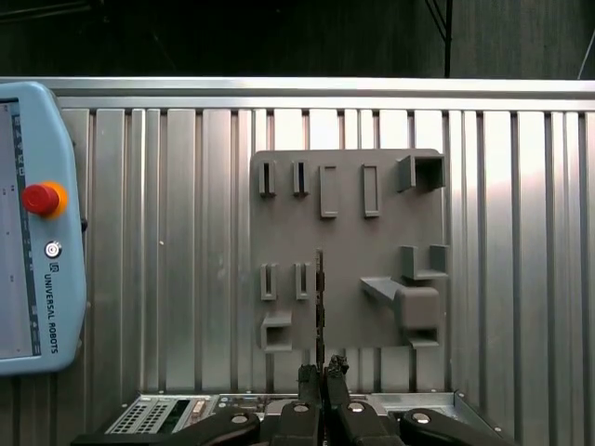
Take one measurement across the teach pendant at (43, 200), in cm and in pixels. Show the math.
Actual size ≈ 28.9 cm
Edges: (43, 85), (43, 372)
Size in pixels = 372 - 85 = 287 px
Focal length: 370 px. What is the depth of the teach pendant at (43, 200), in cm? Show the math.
Distance from the camera = focal length * actual size / size in pixels = 370 * 28.9 / 287 = 37.3 cm
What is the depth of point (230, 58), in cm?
123.5
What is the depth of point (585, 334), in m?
0.410
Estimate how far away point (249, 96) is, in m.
0.416
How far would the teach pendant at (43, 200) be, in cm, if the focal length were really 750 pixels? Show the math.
Distance from the camera = focal length * actual size / size in pixels = 750 * 28.9 / 287 = 75.5 cm
